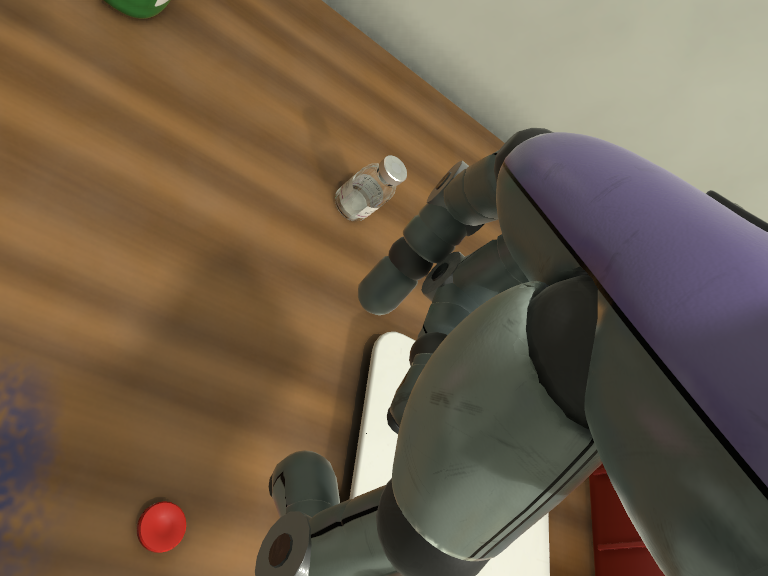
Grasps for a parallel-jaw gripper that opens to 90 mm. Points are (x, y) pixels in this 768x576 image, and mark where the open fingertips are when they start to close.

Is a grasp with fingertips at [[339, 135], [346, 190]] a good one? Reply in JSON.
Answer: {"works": false, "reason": "slips"}

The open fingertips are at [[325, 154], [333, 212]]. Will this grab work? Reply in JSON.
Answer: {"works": false, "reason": "misses"}

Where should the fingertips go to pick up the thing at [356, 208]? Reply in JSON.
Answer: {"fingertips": [[344, 163], [388, 219]]}

